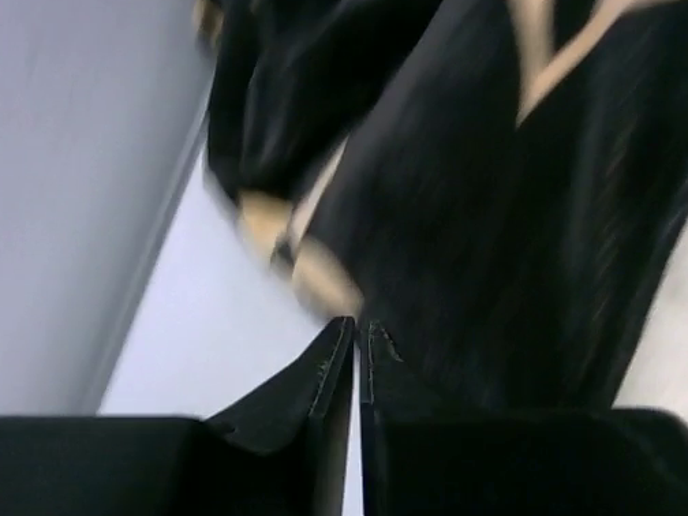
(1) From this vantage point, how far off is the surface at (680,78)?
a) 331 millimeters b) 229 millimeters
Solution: b) 229 millimeters
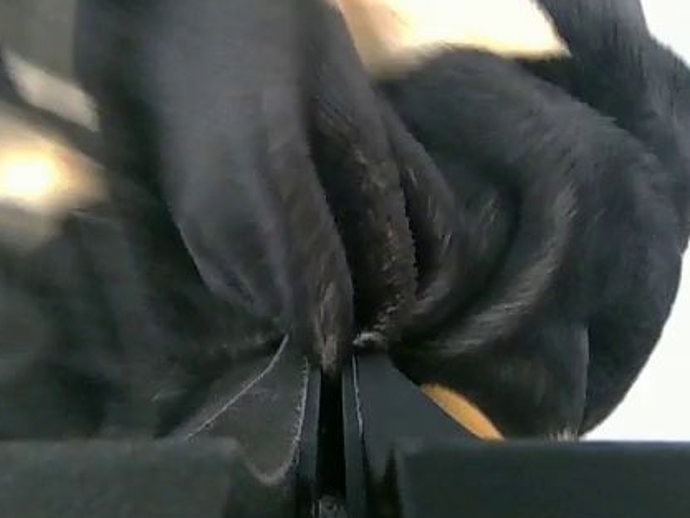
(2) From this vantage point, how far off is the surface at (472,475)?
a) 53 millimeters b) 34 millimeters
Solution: b) 34 millimeters
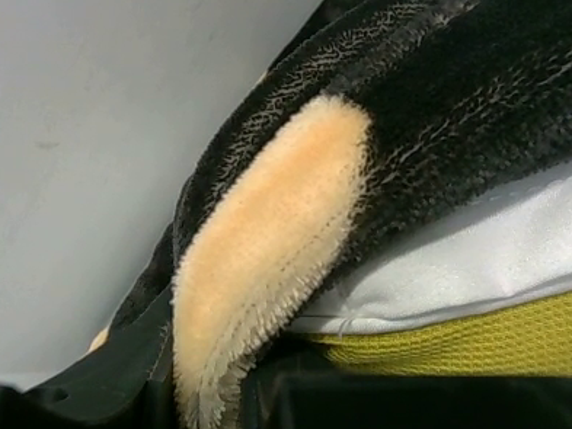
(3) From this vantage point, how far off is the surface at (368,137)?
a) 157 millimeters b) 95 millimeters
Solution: b) 95 millimeters
